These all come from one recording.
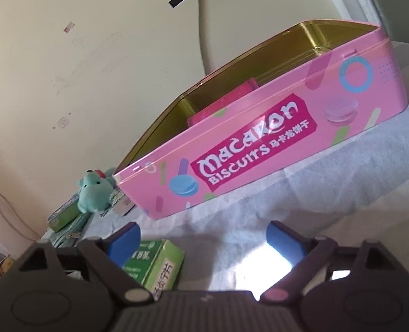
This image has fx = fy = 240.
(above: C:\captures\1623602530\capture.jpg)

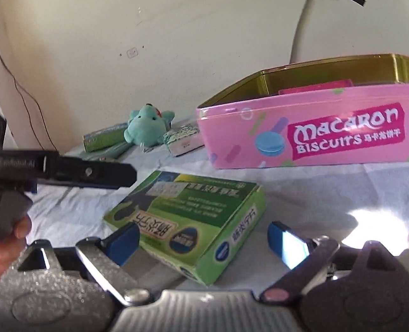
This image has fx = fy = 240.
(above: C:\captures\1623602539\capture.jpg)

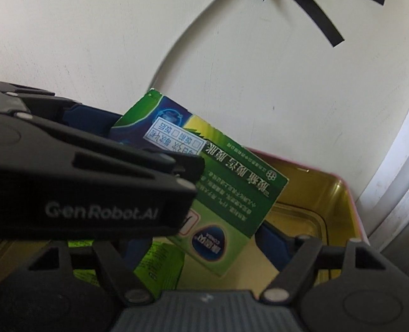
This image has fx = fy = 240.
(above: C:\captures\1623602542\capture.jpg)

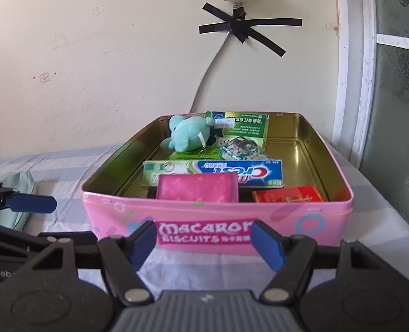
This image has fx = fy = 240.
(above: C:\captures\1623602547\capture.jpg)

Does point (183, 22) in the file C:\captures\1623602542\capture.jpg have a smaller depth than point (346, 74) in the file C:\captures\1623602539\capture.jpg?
yep
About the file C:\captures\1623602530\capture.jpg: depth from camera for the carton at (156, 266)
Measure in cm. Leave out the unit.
16
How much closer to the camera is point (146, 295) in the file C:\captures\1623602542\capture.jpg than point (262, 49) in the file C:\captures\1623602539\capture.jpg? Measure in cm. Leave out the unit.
42
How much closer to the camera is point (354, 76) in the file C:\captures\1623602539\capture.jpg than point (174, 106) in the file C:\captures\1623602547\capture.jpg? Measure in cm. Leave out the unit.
16
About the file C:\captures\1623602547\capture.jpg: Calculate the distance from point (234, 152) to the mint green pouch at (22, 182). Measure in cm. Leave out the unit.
42
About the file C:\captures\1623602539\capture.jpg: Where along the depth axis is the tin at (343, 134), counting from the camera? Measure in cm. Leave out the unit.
18
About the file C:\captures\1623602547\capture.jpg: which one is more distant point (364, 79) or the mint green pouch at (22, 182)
point (364, 79)
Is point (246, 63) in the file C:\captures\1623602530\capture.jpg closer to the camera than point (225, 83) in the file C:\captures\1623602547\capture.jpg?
yep
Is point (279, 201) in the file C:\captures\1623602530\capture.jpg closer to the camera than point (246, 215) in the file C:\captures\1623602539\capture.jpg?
nope
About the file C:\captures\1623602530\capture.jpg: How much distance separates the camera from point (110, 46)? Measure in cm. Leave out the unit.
46
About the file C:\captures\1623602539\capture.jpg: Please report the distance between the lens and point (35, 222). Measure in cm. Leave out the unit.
31
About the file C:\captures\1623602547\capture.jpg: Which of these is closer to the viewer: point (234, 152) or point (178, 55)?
point (234, 152)
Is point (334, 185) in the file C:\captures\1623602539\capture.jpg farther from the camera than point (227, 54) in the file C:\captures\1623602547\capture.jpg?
nope
